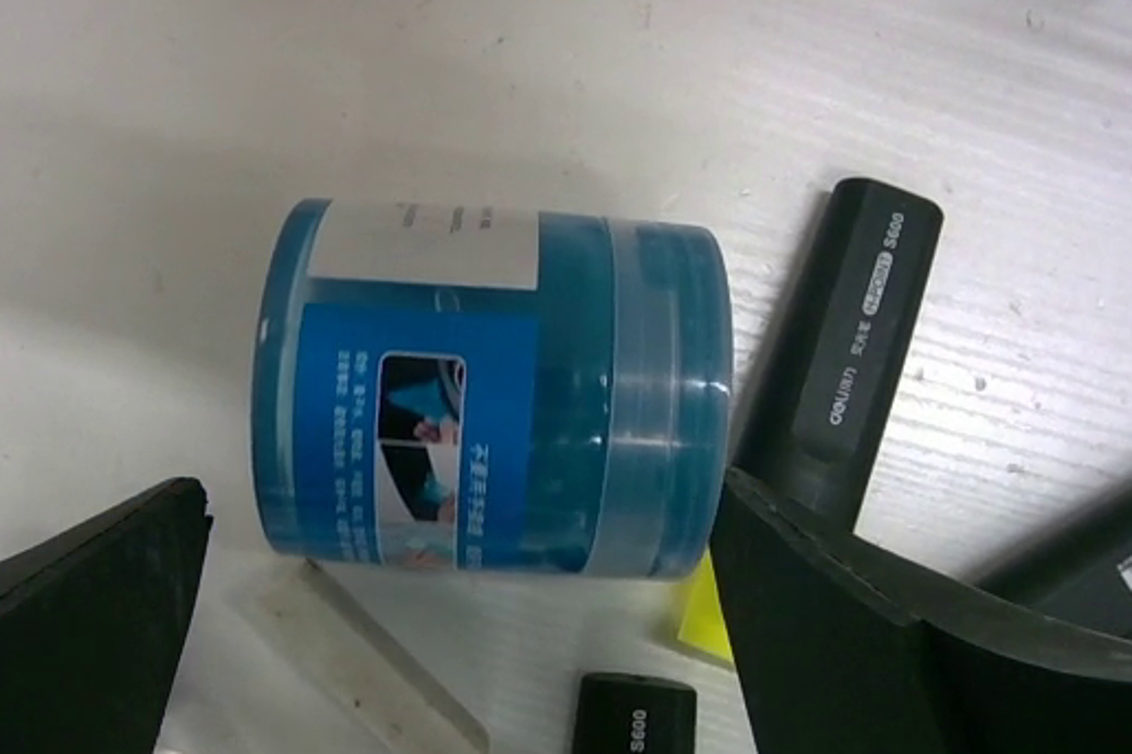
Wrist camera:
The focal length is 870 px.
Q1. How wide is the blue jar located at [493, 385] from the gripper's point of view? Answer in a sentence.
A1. The physical width of the blue jar located at [493, 385] comes out to 7.0 centimeters.

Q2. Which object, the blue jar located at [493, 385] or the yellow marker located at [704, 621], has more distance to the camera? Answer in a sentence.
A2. Of the blue jar located at [493, 385] and the yellow marker located at [704, 621], the one with the larger depth is the yellow marker.

